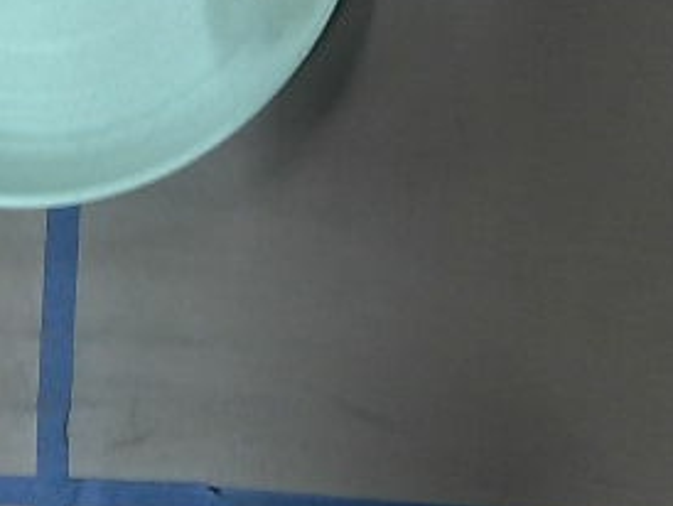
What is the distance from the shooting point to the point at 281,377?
0.353 m

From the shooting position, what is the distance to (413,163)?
345mm

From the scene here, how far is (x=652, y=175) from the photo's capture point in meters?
0.348

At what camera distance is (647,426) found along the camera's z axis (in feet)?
1.181

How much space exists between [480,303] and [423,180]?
0.137 ft

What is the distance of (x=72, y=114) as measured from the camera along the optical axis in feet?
1.091

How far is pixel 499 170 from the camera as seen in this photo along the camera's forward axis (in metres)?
0.346

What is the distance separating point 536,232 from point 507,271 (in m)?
0.015

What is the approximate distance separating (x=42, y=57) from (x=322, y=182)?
0.302 feet

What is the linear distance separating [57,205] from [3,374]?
0.216 ft

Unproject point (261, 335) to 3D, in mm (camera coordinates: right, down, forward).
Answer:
(-23, 25, 351)

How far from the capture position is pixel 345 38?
33.8cm

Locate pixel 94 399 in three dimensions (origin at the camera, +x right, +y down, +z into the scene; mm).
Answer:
(-75, 45, 352)

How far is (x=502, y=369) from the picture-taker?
35.6 cm

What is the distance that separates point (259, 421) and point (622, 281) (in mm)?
119

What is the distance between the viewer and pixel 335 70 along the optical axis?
1.113 ft

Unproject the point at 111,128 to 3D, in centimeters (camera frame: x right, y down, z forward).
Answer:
(-6.6, -3.7, 33.1)

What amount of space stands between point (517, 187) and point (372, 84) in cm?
5.4
